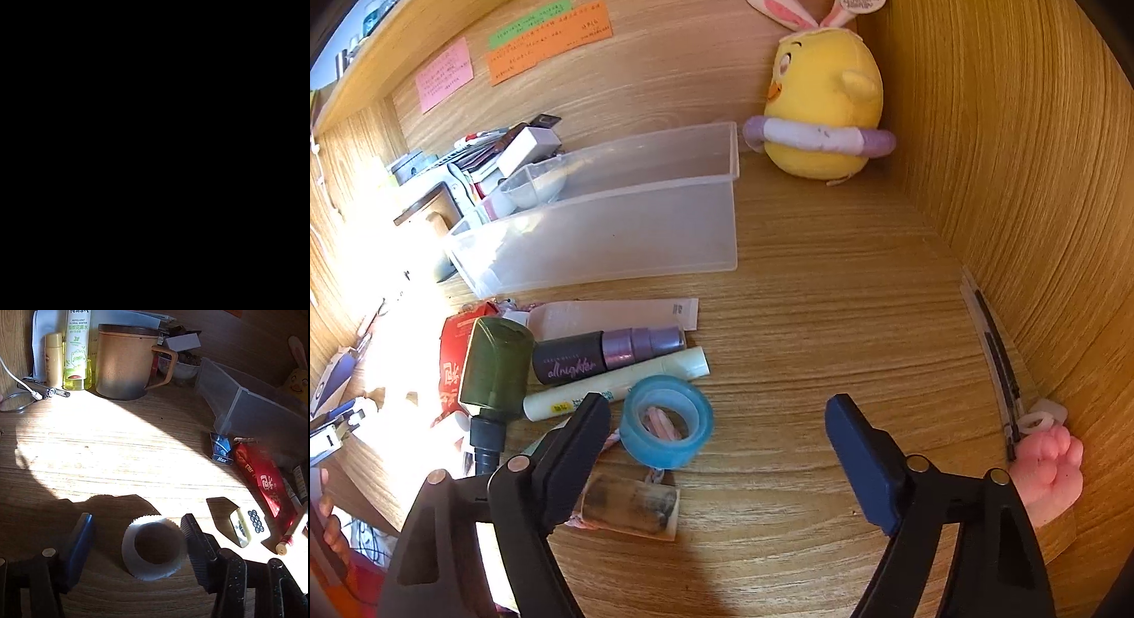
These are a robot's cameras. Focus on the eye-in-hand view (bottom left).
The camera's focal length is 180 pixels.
Depth to the red packet at pixel x=262, y=478, please.
Answer:
Maybe 181 mm.
Along the viewing direction, how far away is the mug at pixel x=126, y=363?
Answer:
The camera is 216 mm from the mug at pixel x=126, y=363.
i need the depth for the mahjong tile at pixel x=250, y=523
Answer:
Around 130 mm.
Of the repellent bottle at pixel x=77, y=342 and the wooden desk at pixel x=109, y=458, which lies nearer to the camera?
Answer:
That's the wooden desk.
Pick the farther one: the spot at pixel x=179, y=382 or the spot at pixel x=148, y=557.
Answer:
The farther one is the spot at pixel x=179, y=382.
How far do you reckon the mug at pixel x=126, y=363 is from the wooden desk at pixel x=109, y=458?
Answer:
Best guess: 137 mm.
The spot at pixel x=129, y=491 — depth?
Answer:
149 mm or so.
Guess how far the spot at pixel x=229, y=356 is from the lens.
Answer:
It's 398 mm away.
